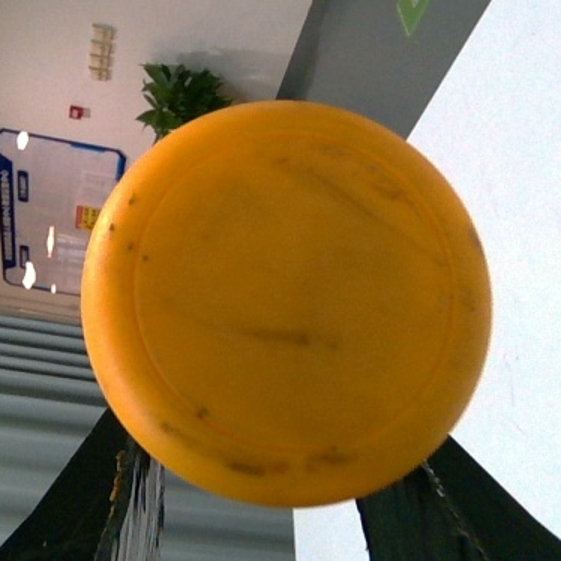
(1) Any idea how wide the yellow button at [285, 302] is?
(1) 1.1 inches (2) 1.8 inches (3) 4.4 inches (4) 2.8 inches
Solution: 2
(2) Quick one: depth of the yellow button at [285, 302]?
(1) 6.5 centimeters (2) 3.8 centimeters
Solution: 1
